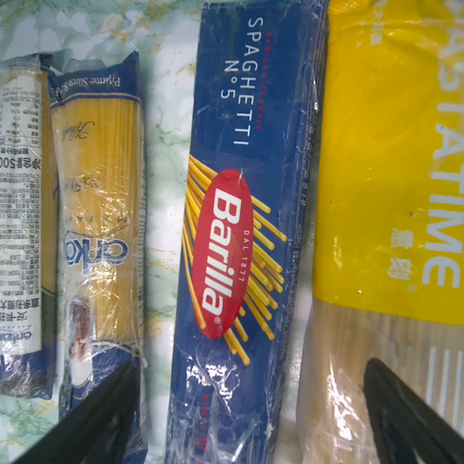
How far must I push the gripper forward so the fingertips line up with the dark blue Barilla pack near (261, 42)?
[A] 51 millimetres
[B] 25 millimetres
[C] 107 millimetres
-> [C]
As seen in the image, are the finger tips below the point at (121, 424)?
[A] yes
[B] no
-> [B]
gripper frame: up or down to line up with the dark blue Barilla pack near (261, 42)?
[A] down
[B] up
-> [B]
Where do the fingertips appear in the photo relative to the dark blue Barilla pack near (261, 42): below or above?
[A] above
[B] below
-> [B]
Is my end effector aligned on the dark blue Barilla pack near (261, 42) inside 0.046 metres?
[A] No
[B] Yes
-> [A]
